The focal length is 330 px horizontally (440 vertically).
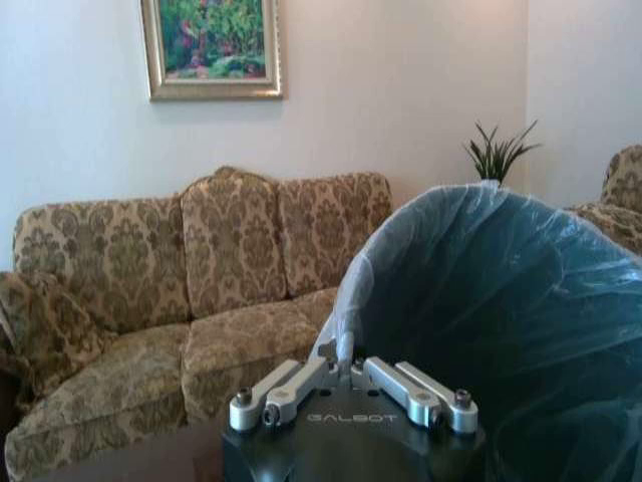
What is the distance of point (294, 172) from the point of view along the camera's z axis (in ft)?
7.370

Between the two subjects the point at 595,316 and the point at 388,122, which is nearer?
the point at 595,316

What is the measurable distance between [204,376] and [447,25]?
2.570m

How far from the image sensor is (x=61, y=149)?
5.926 feet

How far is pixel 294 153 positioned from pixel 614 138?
2.316 m

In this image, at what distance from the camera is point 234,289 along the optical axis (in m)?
1.813

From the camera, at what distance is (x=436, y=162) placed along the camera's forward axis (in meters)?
2.617

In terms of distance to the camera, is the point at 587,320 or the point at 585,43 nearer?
the point at 587,320

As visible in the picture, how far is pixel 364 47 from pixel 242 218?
51.53 inches

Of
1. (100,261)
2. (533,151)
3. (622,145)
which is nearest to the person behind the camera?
(100,261)

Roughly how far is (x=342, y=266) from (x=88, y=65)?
5.474 feet

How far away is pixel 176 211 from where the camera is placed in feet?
5.866

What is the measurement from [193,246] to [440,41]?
217.0 centimetres

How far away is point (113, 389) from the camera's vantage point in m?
1.170

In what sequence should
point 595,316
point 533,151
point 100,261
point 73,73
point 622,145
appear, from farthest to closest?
point 533,151 > point 622,145 > point 73,73 > point 100,261 > point 595,316

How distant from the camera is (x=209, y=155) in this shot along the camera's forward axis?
2.060 m

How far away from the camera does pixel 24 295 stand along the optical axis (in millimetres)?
1218

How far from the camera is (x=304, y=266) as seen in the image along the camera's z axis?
1.945 m

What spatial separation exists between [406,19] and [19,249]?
8.481 ft

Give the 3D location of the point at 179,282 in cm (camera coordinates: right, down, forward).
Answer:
(-77.7, 16.0, 174.4)

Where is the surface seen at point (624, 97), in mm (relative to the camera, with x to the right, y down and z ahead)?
(2105, -758, 2272)

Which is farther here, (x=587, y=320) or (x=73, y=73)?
(x=73, y=73)

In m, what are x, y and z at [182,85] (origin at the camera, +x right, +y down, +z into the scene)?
(-0.857, -0.710, 1.965)
